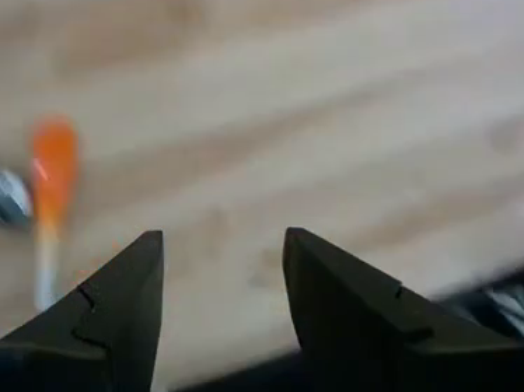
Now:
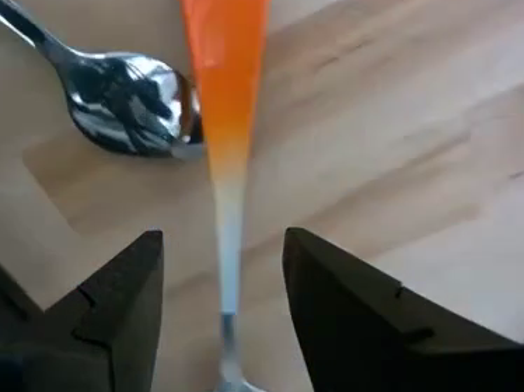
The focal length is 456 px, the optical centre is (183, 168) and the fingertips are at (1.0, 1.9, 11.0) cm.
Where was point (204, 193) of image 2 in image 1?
[35, 245]
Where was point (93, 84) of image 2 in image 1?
out of view
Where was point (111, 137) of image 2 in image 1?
out of view
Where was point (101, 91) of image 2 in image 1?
out of view
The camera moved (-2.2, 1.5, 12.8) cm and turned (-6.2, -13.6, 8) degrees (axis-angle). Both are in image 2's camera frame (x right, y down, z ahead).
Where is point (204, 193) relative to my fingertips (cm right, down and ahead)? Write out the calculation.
Same point in image 1: (35, 245)
Lens distortion: small
With the camera's turn undone = (35, 245) rotated by (6.2, 13.6, -8) degrees = (157, 204)
Disparity in x = 157 - 204 = -47 px
Pixels from centre = 157 - 183 = -26 px
Depth = (focal length * move right - pixels from centre * move ahead) / disparity = (456 * (-2.2) - (-26) * 12.8) / (-47) = (-1003.2 - (-332.8)) / (-47) = -670.4 / (-47) = 14.3 cm
Right of the camera = (x - centre x) * depth / focal length = (204 - 183) * 14.3 / 456 = 0.7 cm
Down from the camera = (y - centre y) * depth / focal length = (193 - 168) * 14.3 / 456 = 0.8 cm
From the fingertips = (right, down, depth) - fingertips = (0.7, 0.8, 14.3) - (1.0, 1.9, 11.0) = (-0.3, -1.1, 3.3) cm
If I closed now, would that point be between the fingertips? no
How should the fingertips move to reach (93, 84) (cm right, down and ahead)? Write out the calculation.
Same point in image 1: out of view, so can't triangulate
Depth by eye ~ 10.9 cm
Right of the camera = (x - centre x) * depth / focal length = (93 - 183) * 10.9 / 456 = -2.2 cm
Down from the camera = (y - centre y) * depth / focal length = (84 - 168) * 10.9 / 456 = -2.0 cm
From the fingertips = (right, down, depth) - fingertips = (-2.2, -2.0, 10.9) - (1.0, 1.9, 11.0) = (-3.2, -3.9, -0.1) cm
If I closed now, would that point be between the fingertips? no
